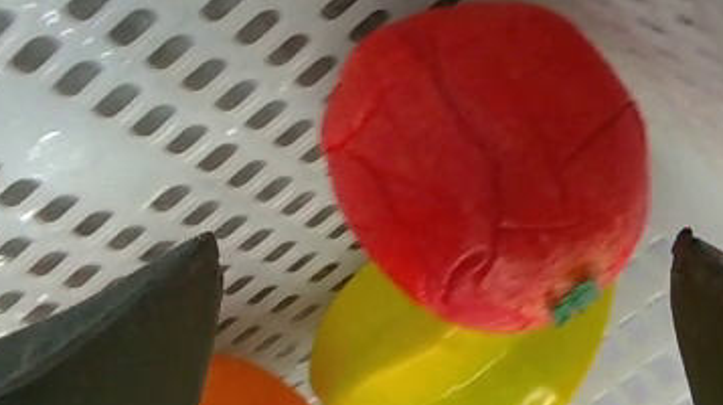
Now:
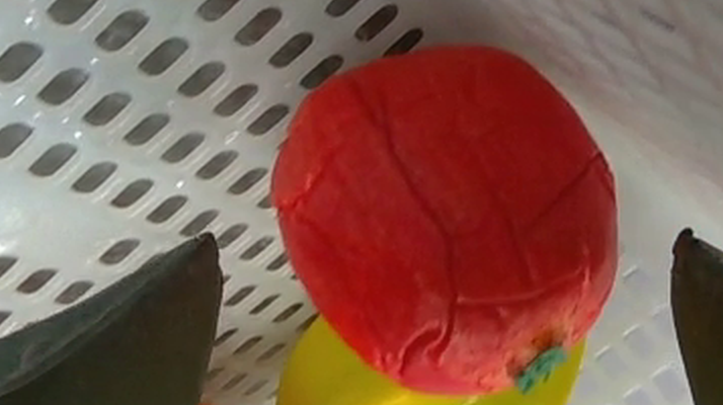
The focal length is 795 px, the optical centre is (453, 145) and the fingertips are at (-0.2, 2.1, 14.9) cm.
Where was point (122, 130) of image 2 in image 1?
[181, 74]
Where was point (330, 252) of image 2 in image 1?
[379, 184]
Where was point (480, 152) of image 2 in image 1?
[524, 90]
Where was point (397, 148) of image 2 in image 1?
[446, 85]
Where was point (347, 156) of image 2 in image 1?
[398, 93]
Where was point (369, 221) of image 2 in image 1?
[418, 152]
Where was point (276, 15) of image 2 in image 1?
out of view
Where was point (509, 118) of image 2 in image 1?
[550, 61]
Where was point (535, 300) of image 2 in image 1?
[574, 228]
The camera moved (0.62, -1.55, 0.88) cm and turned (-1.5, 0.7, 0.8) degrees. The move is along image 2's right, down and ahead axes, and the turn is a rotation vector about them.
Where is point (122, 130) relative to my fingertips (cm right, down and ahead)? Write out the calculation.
Match in image 1: (181, 74)
Lens distortion: small
With the camera's turn undone = (181, 74) rotated by (1.5, -0.7, -0.8) degrees = (168, 57)
Parallax in y = 57 − 130 = -73 px
Pixels from centre = 57 − 145 = -88 px
Depth = (focal length × move down − pixels from centre × move ahead) / parallax = (795 × (-1.55) − (-88) × 0.88) / (-73) = (-1232.25 − (-77.44)) / (-73) = -1154.81 / (-73) = 15.8 cm
Right of the camera = (x − centre x) × depth / focal length = (122 − 453) × 15.8 / 795 = -6.6 cm
Down from the camera = (y − centre y) × depth / focal length = (130 − 145) × 15.8 / 795 = -0.3 cm
From the fingertips = (right, down, depth) − fingertips = (-6.6, -0.3, 15.8) − (-0.2, 2.1, 14.9) = (-6.4, -2.4, 0.9) cm
Between the fingers? no
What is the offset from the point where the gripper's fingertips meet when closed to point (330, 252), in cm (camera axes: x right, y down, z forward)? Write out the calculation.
Match in image 1: (379, 184)
Lens distortion: small
With the camera's turn undone = (379, 184) rotated by (1.5, -0.7, -0.8) degrees = (370, 164)
Parallax in y = 164 − 252 = -88 px
Pixels from centre = 164 − 145 = 19 px
Depth = (focal length × move down − pixels from centre × move ahead) / parallax = (795 × (-1.55) − 19 × 0.88) / (-88) = (-1232.25 − 16.72) / (-88) = -1248.97 / (-88) = 14.2 cm
Right of the camera = (x − centre x) × depth / focal length = (330 − 453) × 14.2 / 795 = -2.2 cm
Down from the camera = (y − centre y) × depth / focal length = (252 − 145) × 14.2 / 795 = 1.9 cm
From the fingertips = (right, down, depth) − fingertips = (-2.2, 1.9, 14.2) − (-0.2, 2.1, 14.9) = (-2.0, -0.2, -0.7) cm
Between the fingers? maybe
